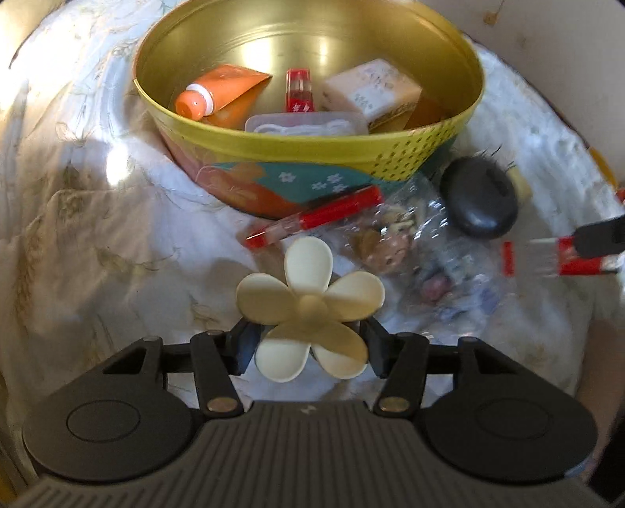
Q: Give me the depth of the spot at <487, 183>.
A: around 16.4 centimeters
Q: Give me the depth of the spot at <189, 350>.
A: around 9.1 centimeters
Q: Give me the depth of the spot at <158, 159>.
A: around 19.3 centimeters
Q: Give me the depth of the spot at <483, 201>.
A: around 16.1 centimeters
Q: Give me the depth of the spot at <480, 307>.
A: around 16.6 centimeters
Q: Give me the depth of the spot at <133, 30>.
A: around 26.0 centimeters
